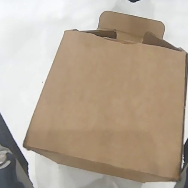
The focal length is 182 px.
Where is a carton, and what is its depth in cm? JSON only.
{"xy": [110, 104], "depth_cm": 10.2}
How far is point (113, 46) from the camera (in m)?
0.119
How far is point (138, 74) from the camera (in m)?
0.110
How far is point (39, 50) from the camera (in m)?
0.214
